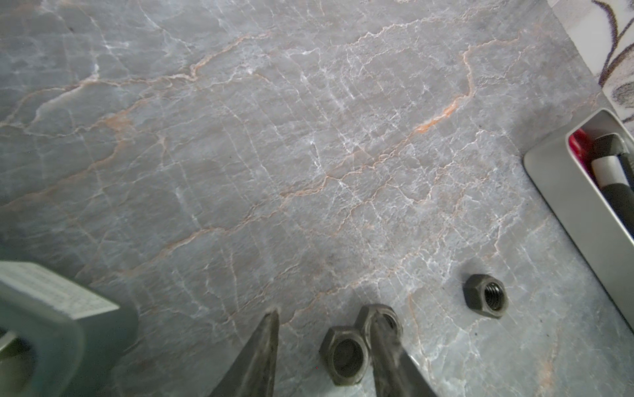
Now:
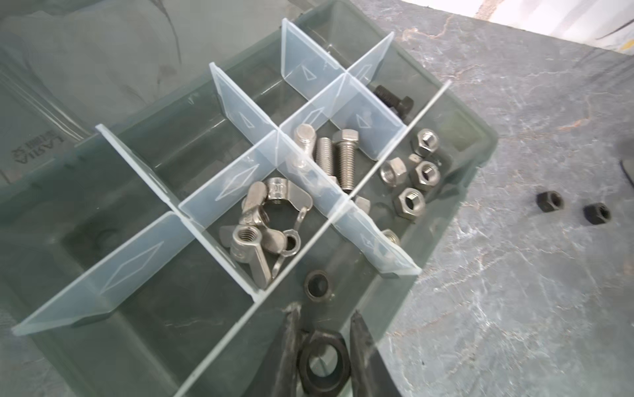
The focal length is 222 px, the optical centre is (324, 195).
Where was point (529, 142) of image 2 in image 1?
[356, 180]
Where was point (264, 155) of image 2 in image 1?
out of view
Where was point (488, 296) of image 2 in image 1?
out of view
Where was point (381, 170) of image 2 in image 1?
out of view
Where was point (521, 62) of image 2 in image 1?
[348, 15]
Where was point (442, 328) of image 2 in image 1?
out of view
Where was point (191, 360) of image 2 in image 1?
out of view
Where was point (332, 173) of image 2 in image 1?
out of view
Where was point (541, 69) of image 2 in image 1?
[386, 21]
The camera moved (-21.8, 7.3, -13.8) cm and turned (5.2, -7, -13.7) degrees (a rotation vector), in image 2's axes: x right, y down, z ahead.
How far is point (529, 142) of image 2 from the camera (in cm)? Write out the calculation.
In image 1: (356, 180)
Lens distortion: small
Without the rotation = (356, 180) rotated by (-5.2, 7, 13.7) degrees = (384, 211)
Parallax in x = 384 − 529 = -145 px
Pixels from centre = 384 − 324 = 60 px
Depth = (focal length × move right − pixels from centre × move ahead) ÷ parallax = (222 × (-21.8) − 60 × (-13.8)) ÷ (-145) = (-4839.6 − (-828)) ÷ (-145) = -4011.6 ÷ (-145) = 27.7 cm
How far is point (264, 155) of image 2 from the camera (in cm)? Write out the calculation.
In image 1: out of view, so can't triangulate
Depth ≈ 15.1 cm
